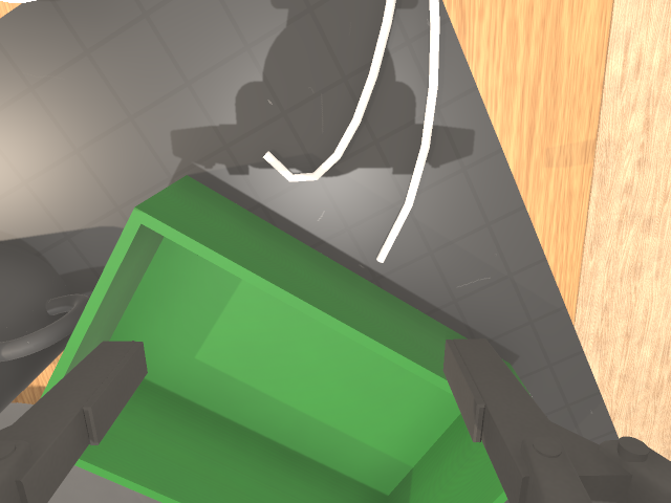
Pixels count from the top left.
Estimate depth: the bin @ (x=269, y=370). 31.8 centimeters
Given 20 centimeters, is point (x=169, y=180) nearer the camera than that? Nope
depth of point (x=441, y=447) 33.1 centimeters
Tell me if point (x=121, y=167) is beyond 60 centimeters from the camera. Nope
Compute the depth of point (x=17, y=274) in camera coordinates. 26.9 centimeters
